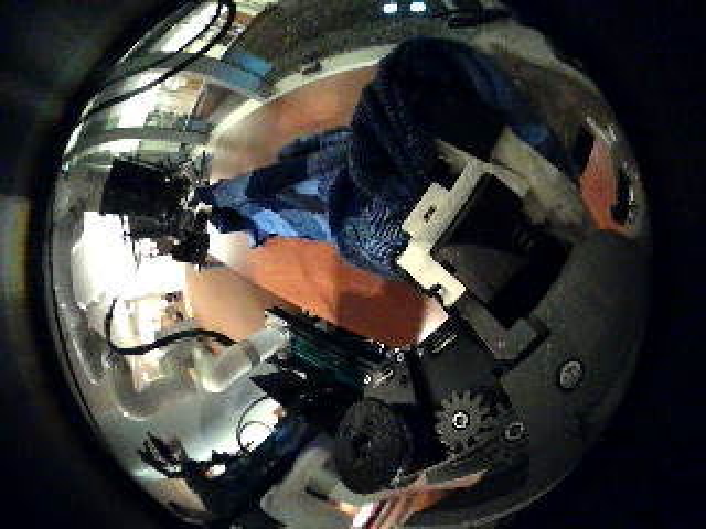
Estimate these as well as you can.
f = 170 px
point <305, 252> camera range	381 mm.
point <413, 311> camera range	284 mm.
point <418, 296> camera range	277 mm.
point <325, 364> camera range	488 mm.
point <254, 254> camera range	485 mm.
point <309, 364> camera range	524 mm.
